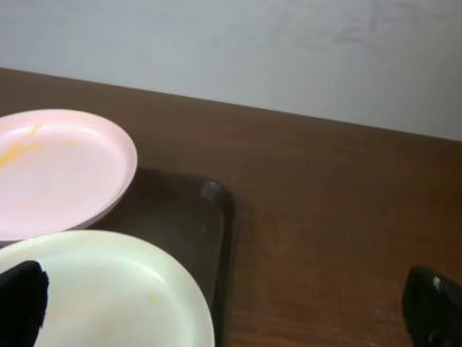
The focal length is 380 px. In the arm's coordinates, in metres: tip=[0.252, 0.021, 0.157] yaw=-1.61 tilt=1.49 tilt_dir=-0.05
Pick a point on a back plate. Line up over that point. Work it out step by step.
Back plate: at (30, 172)
Where the gripper would land: below the image
Gap right in the image ≈ -0.180 m
Gap up in the image ≈ 0.249 m
Image right, in the arm's axes = (cos(yaw), sin(yaw)) = (cos(-1.61), sin(-1.61)) = (-0.039, -0.999)
Image up, in the arm's axes = (-sin(yaw), cos(yaw)) = (0.999, -0.039)
Move = gap right × image right + gap up × image up = -0.180 × (-0.039, -0.999) + 0.249 × (0.999, -0.039) = (0.256, 0.170) m
Goal = tip + move = (0.252, 0.021) + (0.256, 0.170) = (0.508, 0.191) m
Distance to move = √(0.256² + 0.170²) = 0.307 m
Already lined up (within 0.02 m)? 0.307 ≥ 0.02, so no
